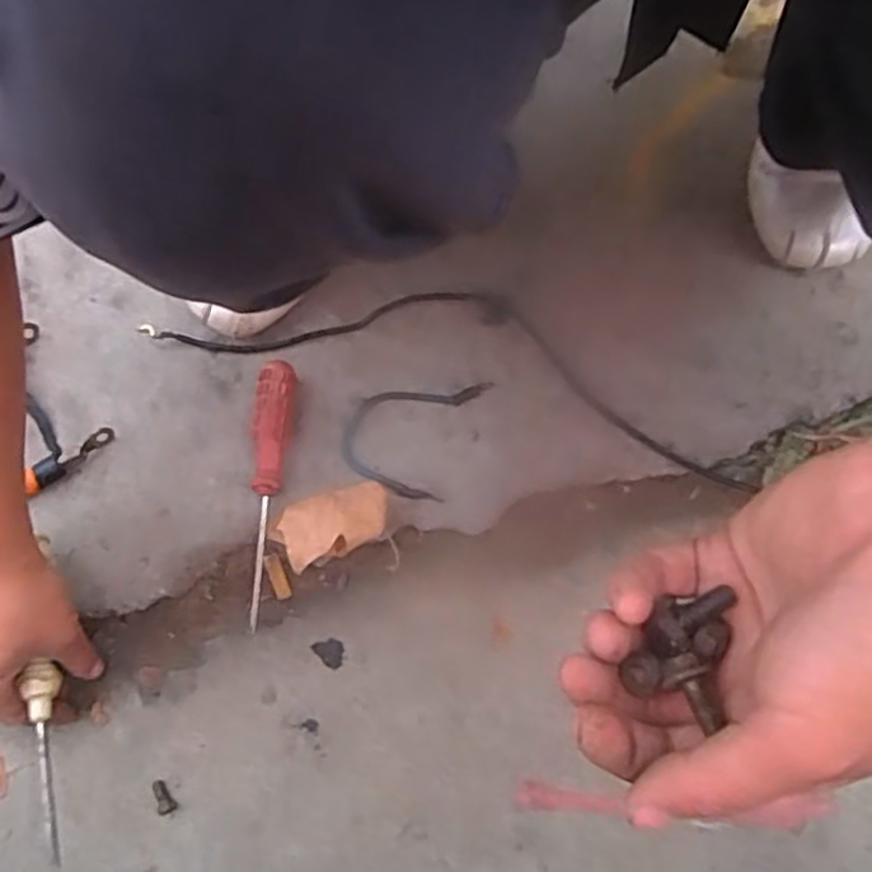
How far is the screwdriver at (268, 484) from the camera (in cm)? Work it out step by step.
Edge pixels: (282, 359), (251, 632)
Real span parallel to the image plane ≈ 19.1 cm
Span in pixels = √((282 − 251)² + (632 − 359)²) = 275 px
Focal length ≈ 790 px
Distance = focal length × real span / span in pixels = 790 × 19.1 / 275 = 54.9 cm
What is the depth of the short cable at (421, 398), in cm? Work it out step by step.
Edge pixels: (342, 456), (491, 384)
Real span parallel to the image plane ≈ 11.8 cm
Span in pixels = √((491 − 342)² + (456 − 384)²) = 165 px
Distance = focal length × real span / span in pixels = 790 × 11.8 / 165 = 56.5 cm
